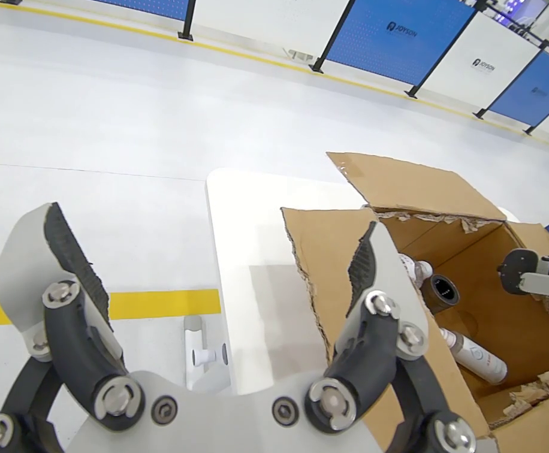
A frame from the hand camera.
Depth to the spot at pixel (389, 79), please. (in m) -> ~3.60 metres
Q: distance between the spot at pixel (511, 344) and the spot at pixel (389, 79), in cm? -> ~381 centimetres
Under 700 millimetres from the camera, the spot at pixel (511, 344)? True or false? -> true
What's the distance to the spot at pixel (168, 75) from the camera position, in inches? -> ~76 inches
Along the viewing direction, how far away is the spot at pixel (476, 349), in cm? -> ~47 centimetres
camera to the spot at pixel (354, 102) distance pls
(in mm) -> ~2887 millimetres
